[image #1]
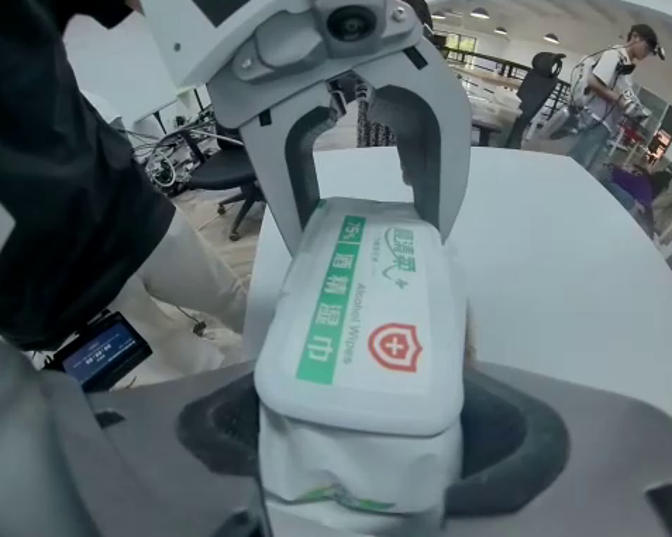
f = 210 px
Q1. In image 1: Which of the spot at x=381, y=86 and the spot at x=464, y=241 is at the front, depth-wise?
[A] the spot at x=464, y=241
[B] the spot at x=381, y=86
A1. B

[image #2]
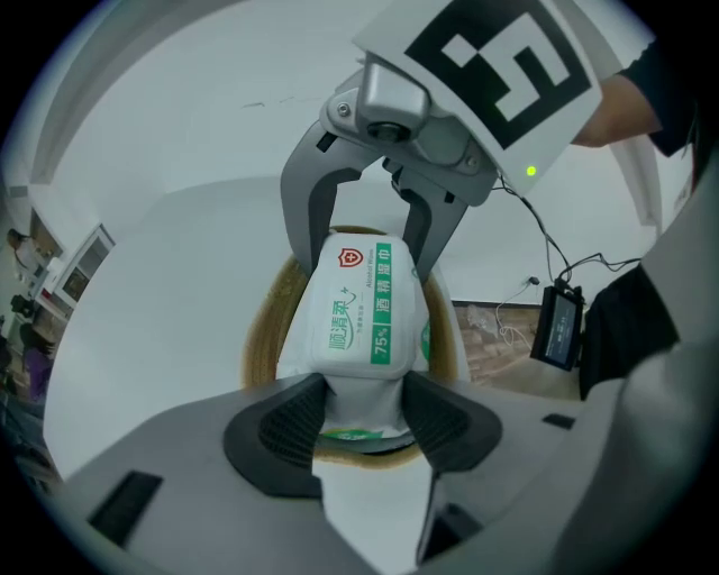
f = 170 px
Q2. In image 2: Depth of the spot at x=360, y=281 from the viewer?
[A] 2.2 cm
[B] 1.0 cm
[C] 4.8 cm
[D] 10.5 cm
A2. D

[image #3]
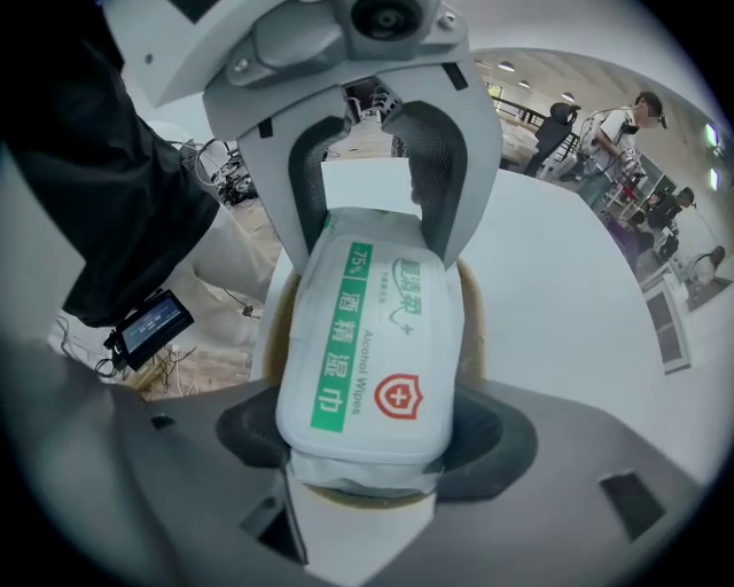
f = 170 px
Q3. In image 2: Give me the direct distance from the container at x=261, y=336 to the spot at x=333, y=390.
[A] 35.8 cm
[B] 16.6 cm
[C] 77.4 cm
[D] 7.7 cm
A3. D

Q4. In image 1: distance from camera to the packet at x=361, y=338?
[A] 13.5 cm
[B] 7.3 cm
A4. B

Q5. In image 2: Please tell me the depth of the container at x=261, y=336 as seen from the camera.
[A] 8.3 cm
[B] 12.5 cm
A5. B

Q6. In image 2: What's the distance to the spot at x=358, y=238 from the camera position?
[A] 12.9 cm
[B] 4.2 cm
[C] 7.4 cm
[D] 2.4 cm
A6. A

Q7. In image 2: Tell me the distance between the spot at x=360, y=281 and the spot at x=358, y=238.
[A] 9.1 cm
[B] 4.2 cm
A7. B

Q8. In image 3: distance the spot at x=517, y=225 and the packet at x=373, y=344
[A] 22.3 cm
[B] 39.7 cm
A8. B

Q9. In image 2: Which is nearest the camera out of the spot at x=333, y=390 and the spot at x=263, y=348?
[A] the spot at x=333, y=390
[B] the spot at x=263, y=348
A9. A

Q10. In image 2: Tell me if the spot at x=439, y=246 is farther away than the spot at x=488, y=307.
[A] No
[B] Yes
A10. A

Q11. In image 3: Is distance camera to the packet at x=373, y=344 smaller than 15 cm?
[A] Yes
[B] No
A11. A

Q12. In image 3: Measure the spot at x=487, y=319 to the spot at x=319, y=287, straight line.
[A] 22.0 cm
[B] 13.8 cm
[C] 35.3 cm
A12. A

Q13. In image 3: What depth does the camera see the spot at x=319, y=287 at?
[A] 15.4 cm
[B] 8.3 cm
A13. B

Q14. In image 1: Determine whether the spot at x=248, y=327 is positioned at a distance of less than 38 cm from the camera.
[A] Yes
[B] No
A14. A

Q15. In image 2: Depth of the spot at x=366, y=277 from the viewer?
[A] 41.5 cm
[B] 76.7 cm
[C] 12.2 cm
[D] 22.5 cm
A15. C

